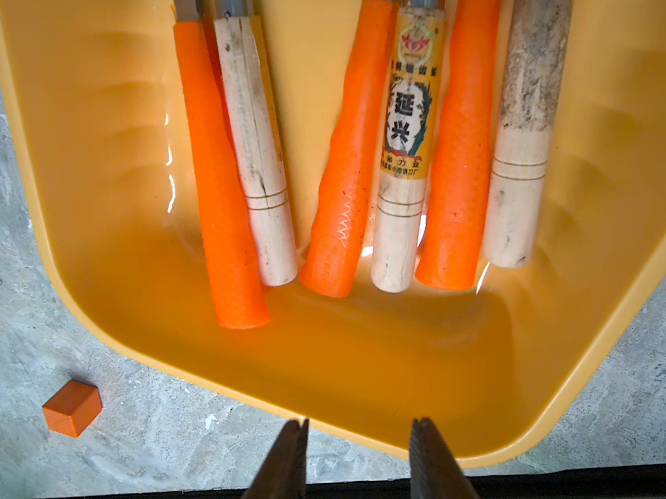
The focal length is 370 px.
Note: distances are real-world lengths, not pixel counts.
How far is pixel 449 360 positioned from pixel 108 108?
0.713 ft

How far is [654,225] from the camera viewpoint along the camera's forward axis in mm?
117

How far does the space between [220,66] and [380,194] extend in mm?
98

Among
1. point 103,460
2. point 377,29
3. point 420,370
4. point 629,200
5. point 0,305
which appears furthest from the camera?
point 103,460

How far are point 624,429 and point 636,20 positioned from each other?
0.23 m

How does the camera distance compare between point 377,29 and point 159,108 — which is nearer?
point 377,29

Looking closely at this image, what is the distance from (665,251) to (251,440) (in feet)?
1.08

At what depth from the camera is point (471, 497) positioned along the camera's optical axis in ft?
0.23

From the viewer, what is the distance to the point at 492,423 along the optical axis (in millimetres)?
182

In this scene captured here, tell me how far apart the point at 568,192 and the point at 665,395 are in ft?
0.50

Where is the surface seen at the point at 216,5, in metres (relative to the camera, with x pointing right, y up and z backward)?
(-0.052, 0.103, -0.164)

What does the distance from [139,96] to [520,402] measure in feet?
0.77

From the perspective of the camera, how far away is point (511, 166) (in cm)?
16.0

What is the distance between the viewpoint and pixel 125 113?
193 millimetres

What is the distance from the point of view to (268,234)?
0.20 m

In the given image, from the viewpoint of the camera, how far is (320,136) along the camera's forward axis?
194mm

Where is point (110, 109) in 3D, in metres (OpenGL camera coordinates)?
(-0.108, 0.065, -0.185)

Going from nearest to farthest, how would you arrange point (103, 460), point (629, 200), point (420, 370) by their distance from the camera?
point (629, 200) → point (420, 370) → point (103, 460)

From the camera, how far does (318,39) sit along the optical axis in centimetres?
17.4

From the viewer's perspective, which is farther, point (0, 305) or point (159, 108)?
point (0, 305)

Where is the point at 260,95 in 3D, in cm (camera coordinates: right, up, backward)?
(-3.4, 6.9, -17.5)

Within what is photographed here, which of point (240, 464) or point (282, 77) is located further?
point (240, 464)

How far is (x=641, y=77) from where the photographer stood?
5.28 inches
